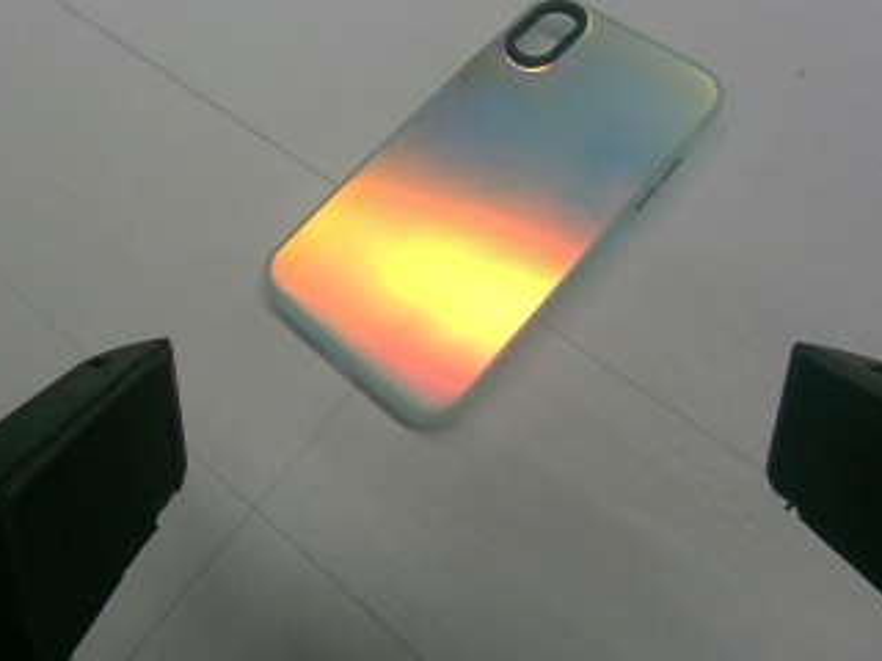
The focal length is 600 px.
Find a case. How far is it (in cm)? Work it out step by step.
Position in the image: (483, 263)
Edges: (408, 118), (577, 269)
Span in pixels = √((577 − 408)² + (269 − 118)²) = 227 px
Physical span ≈ 7.7 cm
Distance = focal length × physical span / span in pixels = 600 × 7.7 / 227 = 20.4 cm
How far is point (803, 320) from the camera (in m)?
0.17
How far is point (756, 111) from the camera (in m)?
0.20
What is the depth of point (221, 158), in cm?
20.6
